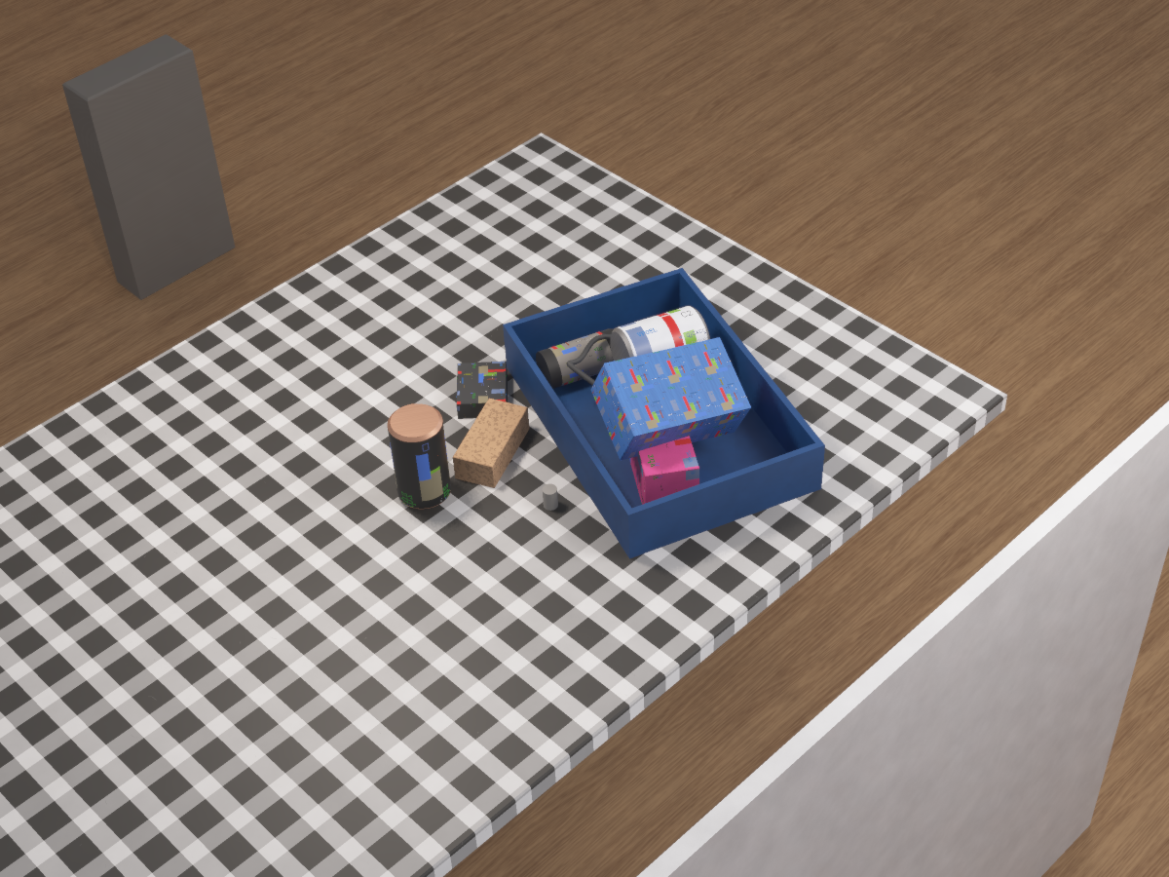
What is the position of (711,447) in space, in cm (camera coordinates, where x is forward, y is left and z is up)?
(223.3, -15.9, -1.2)

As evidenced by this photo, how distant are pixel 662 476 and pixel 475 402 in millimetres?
300

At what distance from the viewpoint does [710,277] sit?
2481 millimetres

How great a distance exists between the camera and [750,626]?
9.709ft

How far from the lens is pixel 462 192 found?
264.6 centimetres

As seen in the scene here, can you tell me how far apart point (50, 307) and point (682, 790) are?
1732mm

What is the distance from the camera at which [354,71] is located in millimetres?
4228

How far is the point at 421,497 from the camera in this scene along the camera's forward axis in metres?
2.159

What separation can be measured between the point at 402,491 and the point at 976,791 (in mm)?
785

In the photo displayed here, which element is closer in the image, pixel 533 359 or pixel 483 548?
pixel 483 548

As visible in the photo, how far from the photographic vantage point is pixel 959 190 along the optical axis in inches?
149.78

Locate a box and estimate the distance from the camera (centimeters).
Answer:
(491, 442), 220.2 centimeters

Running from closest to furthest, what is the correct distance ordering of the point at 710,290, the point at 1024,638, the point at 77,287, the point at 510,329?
the point at 1024,638, the point at 510,329, the point at 710,290, the point at 77,287

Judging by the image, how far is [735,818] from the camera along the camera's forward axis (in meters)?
1.645

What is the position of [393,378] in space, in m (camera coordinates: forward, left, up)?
(2.353, 0.253, 0.079)

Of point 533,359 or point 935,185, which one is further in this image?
point 935,185

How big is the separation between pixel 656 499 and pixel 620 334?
9.04 inches

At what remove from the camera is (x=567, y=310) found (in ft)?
7.641
